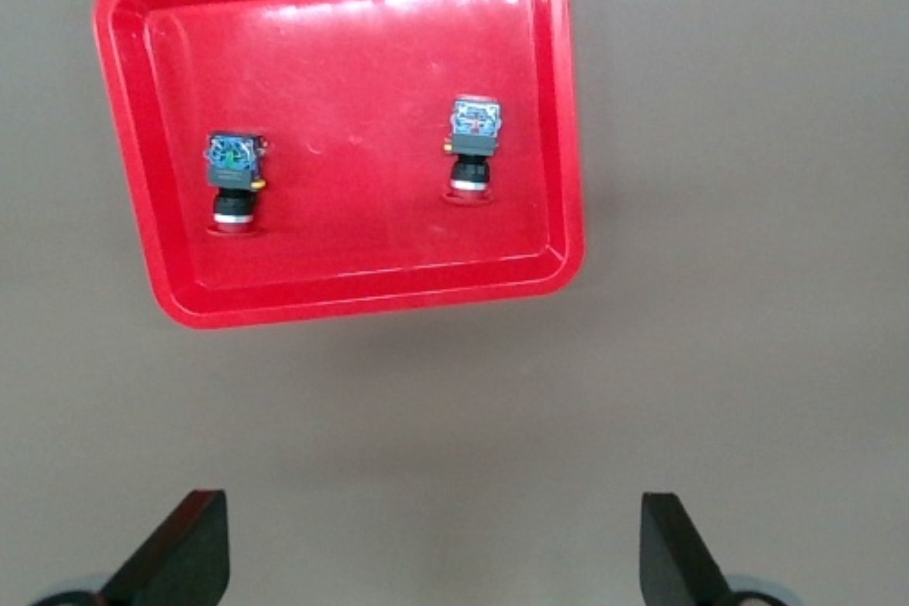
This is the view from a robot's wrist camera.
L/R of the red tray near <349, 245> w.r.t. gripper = left
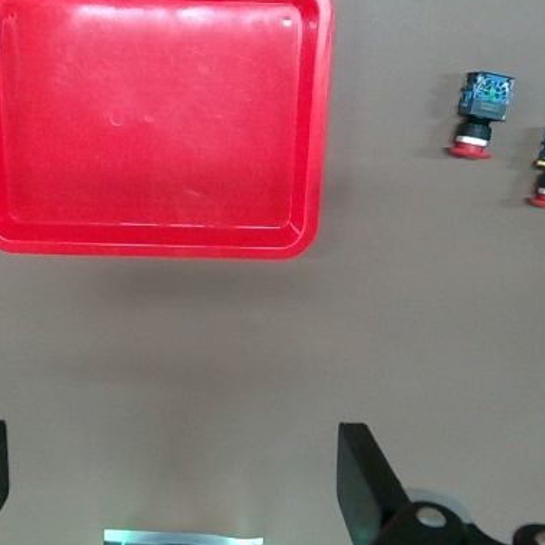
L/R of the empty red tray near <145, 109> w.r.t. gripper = left
